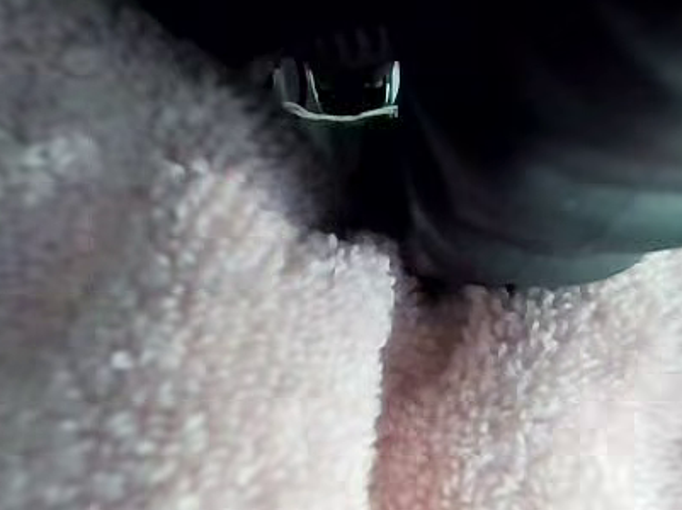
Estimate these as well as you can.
Input: Camera distance of the cloth near (211, 453) (inches)? Just the number.
Output: 3.0
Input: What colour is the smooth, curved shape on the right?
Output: It is a dark green-grey, fading to nearly black.
Input: More than 2 inches between the camera and the surface at (254, 366)?
Output: yes
Input: Hey, which is nearer the camera, the point near (553, 113) or the surface at (92, 232)?
Output: point near (553, 113)
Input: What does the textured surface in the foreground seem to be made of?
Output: It seems to be made of a soft, fluffy fabric, like terry cloth or plush.
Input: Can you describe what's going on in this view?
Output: This is a blurry close-up with pale, fuzzy material filling most of the lower part and the left side. Behind it, the background is very dark, with a shiny, light-edged object near the top and a smooth, dark greenish shape on the right.
